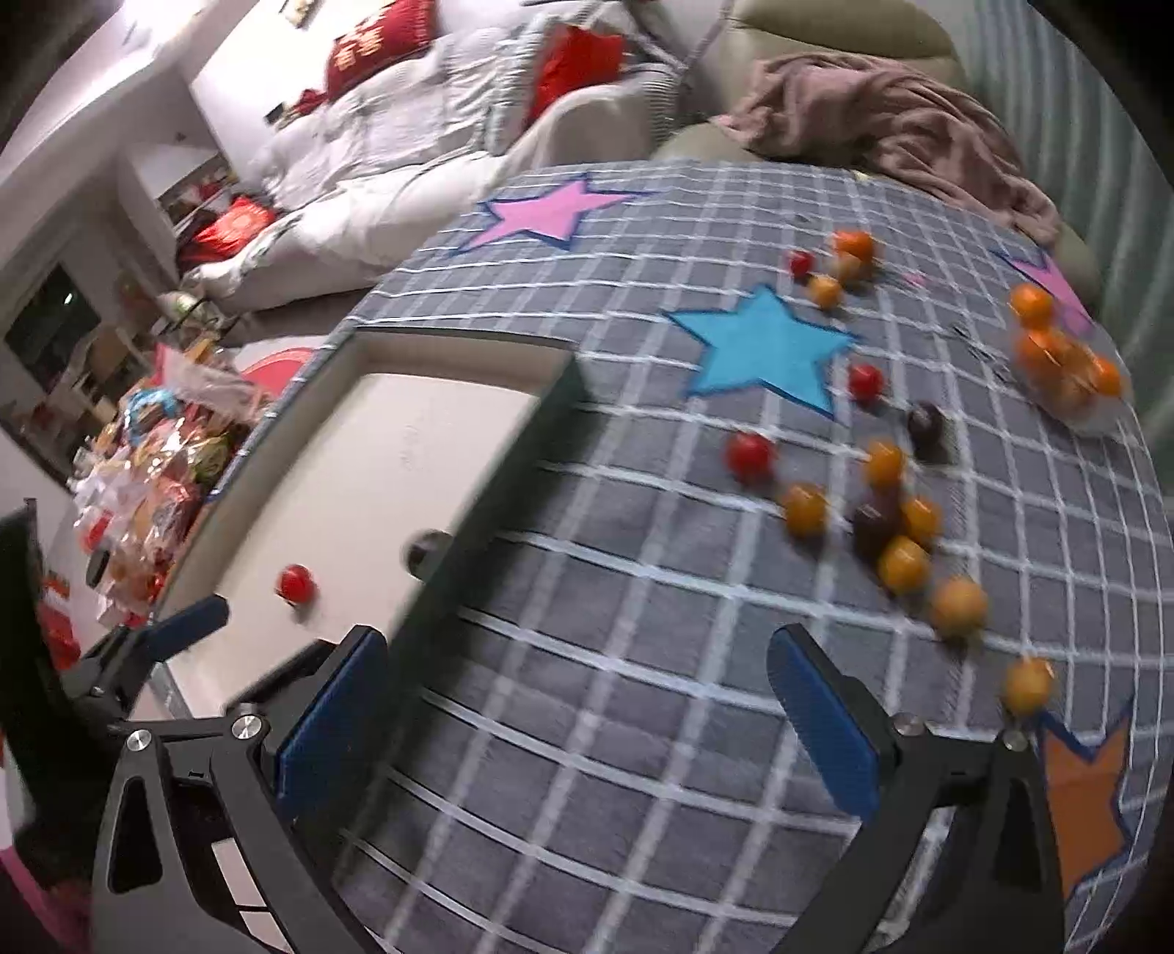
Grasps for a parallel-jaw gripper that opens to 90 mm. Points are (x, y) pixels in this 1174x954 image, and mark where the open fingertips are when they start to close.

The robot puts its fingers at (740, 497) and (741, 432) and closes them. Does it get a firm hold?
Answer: Yes

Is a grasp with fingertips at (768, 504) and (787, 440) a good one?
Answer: No

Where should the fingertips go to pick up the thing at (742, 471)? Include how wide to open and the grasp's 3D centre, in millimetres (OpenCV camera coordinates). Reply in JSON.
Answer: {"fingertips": [[704, 497], [790, 434]], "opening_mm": 58, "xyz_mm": [81, -18, 200]}

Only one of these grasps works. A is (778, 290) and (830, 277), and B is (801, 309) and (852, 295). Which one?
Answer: B

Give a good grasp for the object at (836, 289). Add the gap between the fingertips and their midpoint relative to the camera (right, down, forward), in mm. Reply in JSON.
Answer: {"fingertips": [[791, 296], [856, 300]], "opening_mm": 50, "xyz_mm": [169, -139, 251]}

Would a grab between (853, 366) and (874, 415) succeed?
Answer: Yes

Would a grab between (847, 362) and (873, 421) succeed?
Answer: Yes

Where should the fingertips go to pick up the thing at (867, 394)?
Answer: [[832, 393], [890, 385]]

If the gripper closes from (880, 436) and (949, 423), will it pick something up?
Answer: Yes

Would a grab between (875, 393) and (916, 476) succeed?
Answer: No

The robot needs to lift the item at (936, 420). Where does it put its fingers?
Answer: [[886, 411], [952, 458]]

